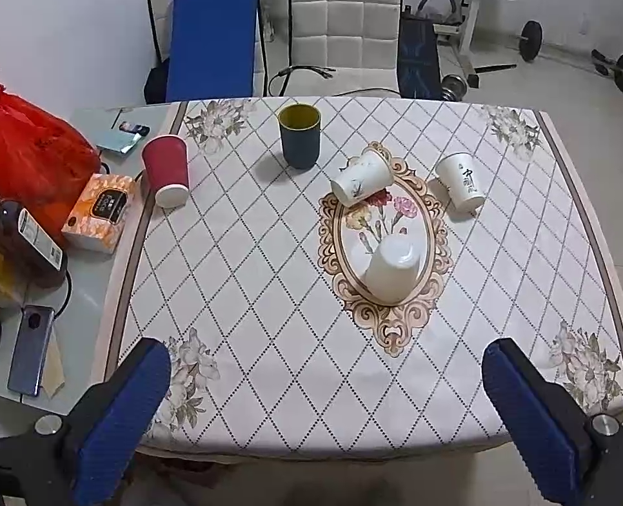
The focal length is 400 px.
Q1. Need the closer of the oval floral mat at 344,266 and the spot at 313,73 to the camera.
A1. oval floral mat at 344,266

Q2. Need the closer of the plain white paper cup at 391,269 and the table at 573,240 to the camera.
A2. plain white paper cup

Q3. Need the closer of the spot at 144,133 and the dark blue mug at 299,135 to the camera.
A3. dark blue mug at 299,135

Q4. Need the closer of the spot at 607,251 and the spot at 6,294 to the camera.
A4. spot at 6,294

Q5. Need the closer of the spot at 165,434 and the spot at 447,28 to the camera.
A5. spot at 165,434

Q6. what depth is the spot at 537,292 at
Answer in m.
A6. 0.579

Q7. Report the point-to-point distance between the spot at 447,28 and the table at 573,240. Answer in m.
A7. 2.208

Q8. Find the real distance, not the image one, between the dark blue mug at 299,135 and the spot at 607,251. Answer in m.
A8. 0.636

